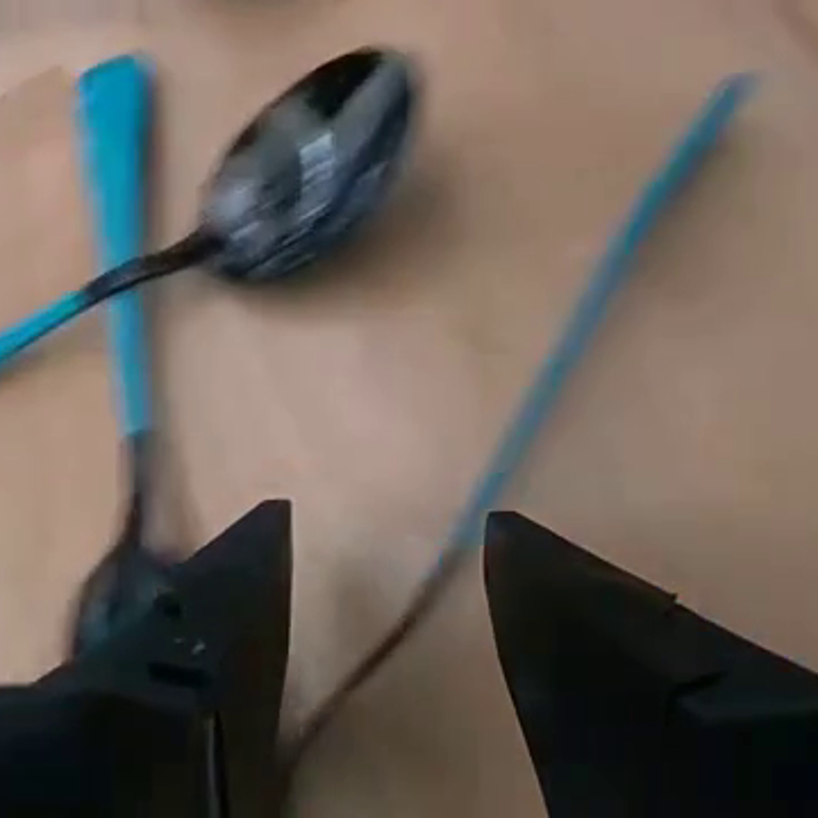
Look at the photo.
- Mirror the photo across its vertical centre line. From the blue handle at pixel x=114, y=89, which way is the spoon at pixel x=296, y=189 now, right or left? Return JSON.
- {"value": "left"}
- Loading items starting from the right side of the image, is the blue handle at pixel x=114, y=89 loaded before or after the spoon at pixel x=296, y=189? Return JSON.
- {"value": "after"}
